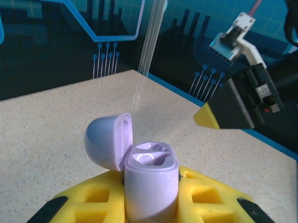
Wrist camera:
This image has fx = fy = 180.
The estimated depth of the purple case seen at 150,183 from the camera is 57 millimetres.
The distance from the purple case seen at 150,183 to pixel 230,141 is 572 millimetres.
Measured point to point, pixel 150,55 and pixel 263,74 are 679 millimetres apart.
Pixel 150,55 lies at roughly 834 millimetres from the camera.
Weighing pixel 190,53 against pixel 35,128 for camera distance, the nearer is pixel 35,128.
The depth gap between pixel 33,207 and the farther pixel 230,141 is 276 millimetres.
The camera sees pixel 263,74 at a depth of 202 millimetres.
